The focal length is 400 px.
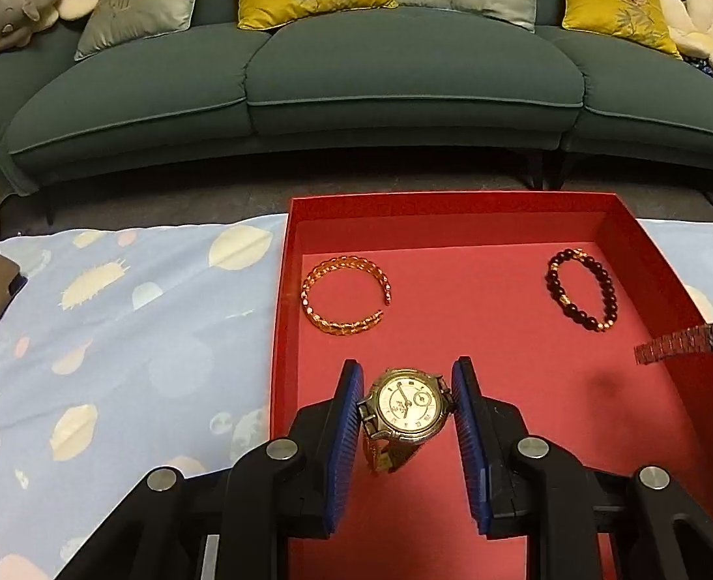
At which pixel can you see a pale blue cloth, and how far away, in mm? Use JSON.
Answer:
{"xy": [101, 357], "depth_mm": 227}

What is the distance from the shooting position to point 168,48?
2.470 feet

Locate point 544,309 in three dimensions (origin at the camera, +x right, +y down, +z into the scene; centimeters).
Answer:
(12.3, 1.4, 24.5)

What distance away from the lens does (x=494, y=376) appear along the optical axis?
21.6 centimetres

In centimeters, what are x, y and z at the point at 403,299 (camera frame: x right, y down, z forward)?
(3.0, 0.6, 25.6)

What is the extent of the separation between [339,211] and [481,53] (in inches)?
25.96

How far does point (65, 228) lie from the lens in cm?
95.7

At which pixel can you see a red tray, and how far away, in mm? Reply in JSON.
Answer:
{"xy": [702, 365], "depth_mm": 170}

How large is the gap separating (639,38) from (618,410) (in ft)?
3.969

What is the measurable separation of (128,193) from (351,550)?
1178 millimetres

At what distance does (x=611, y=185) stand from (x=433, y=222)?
1.032m

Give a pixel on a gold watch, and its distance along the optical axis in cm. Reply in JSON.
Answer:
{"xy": [405, 409], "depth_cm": 10.8}

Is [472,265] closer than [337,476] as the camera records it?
No

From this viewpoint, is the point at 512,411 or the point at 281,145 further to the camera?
the point at 281,145

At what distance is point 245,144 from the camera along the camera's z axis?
80.0cm

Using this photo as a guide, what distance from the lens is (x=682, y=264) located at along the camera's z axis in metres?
0.265

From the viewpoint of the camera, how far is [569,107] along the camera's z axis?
2.305 feet

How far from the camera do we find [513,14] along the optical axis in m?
0.854

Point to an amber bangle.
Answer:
(343, 295)

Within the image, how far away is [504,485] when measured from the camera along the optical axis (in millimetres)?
70

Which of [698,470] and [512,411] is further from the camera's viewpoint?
[698,470]
